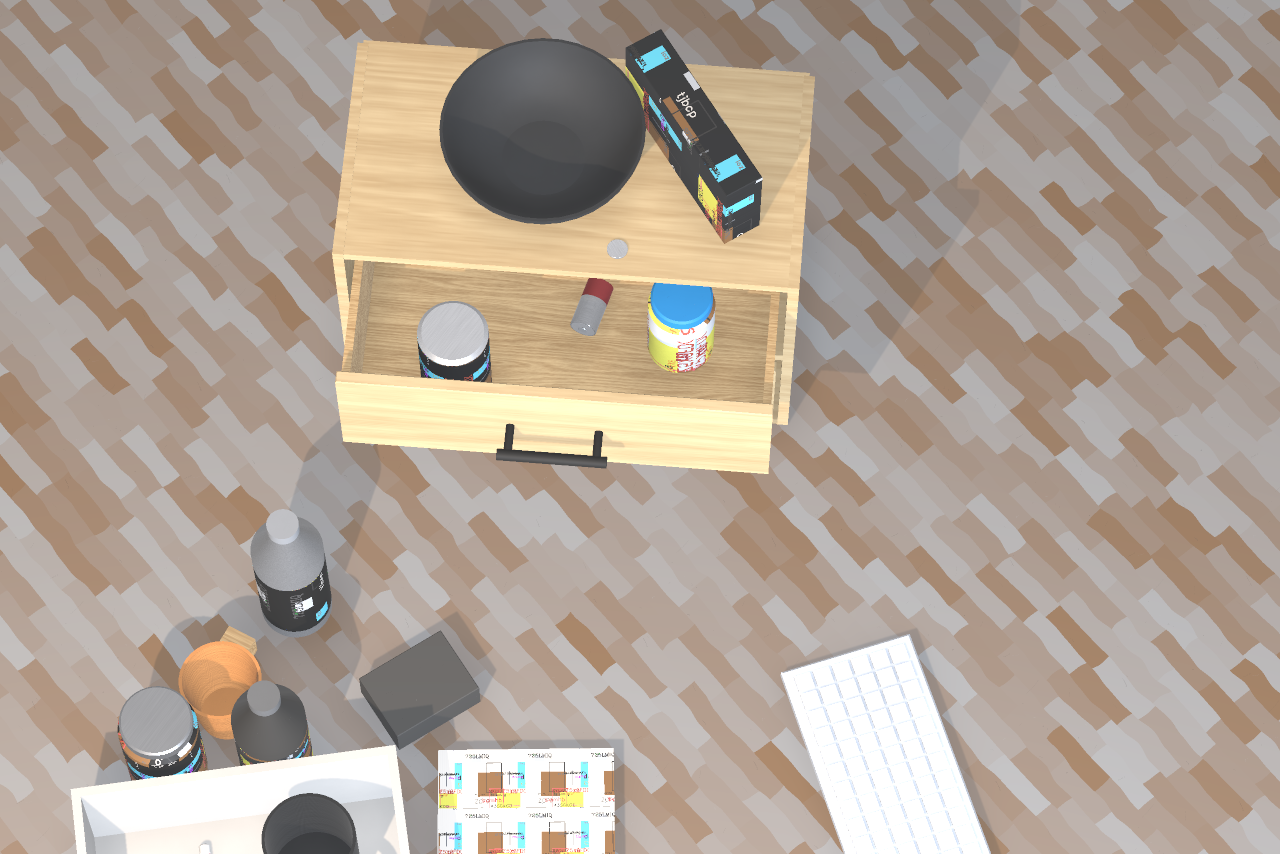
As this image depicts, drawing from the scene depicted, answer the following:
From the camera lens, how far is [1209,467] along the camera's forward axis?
4.366 metres

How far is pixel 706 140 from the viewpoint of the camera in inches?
159.52

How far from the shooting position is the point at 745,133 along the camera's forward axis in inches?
163.99

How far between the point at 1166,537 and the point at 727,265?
0.549m

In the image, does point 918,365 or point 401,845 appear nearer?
point 401,845

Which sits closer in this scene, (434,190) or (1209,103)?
(434,190)

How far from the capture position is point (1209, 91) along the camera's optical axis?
14.875 feet

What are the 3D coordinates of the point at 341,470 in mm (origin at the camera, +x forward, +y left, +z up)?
(4361, 291, -42)

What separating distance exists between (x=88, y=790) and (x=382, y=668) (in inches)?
12.33

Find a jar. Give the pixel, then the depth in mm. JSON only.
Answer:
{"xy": [160, 735], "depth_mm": 4105}

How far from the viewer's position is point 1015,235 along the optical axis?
175.88 inches

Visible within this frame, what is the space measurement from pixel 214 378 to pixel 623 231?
1.663ft

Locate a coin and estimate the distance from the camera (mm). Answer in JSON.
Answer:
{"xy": [617, 249], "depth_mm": 4114}

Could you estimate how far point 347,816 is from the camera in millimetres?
4102

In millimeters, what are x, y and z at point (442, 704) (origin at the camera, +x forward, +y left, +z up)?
(4222, 187, -262)

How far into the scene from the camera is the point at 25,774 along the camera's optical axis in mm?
4233

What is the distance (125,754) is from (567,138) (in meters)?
0.702

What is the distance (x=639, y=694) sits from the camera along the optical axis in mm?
4268
